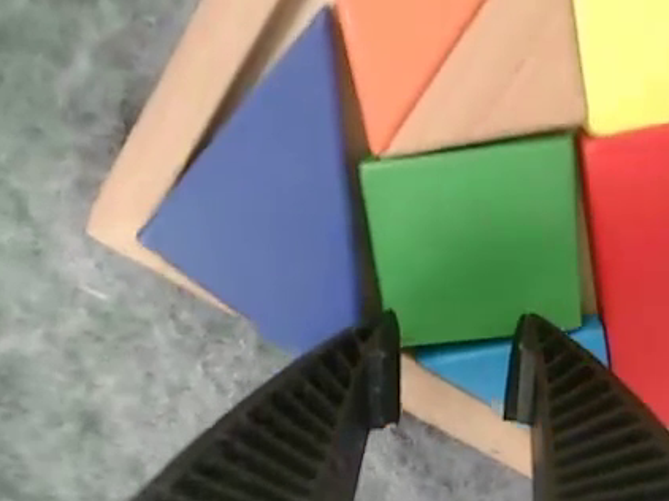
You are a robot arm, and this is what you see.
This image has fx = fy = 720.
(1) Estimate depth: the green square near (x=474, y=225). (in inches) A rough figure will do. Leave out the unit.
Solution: 5
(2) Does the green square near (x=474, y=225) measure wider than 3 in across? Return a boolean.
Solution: false
